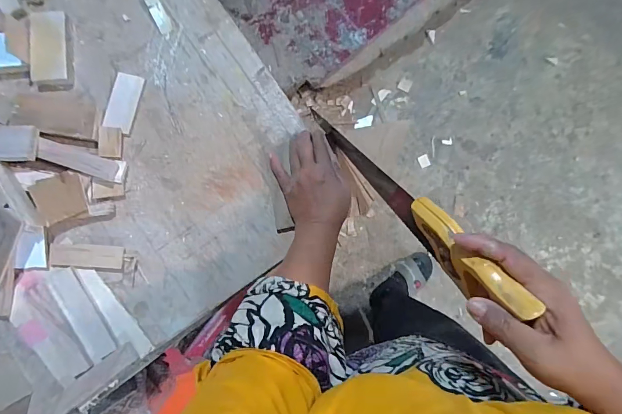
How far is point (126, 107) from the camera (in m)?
0.523
